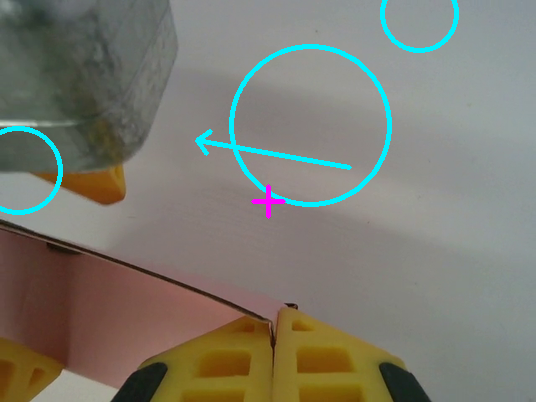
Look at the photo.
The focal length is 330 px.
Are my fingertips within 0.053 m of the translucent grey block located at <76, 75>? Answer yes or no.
No.
